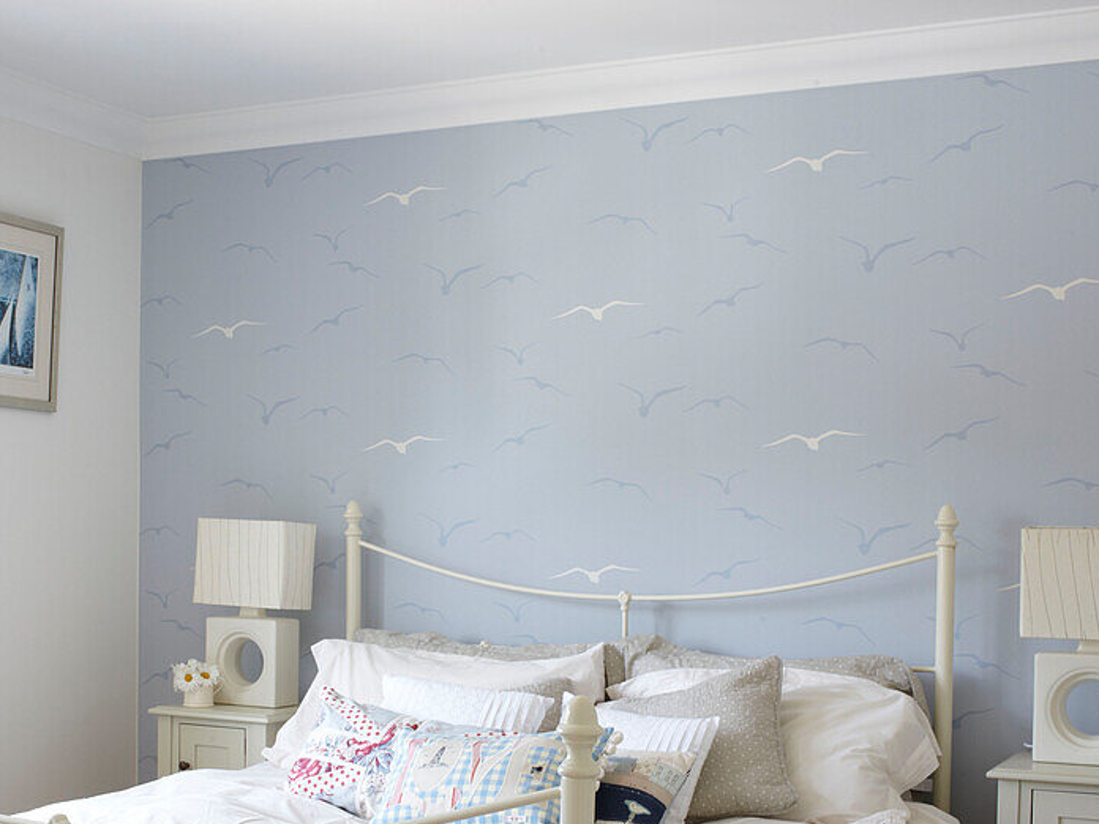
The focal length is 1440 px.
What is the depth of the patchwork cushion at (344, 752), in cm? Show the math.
Edge pixels: (372, 705), (333, 806)
True size: about 23.5 cm
Size in the image = sqrt((372 - 333)^2 + (806 - 705)^2) = 108 px
Depth = focal length * true size / size in the image = 1440 * 23.5 / 108 = 313.3 cm
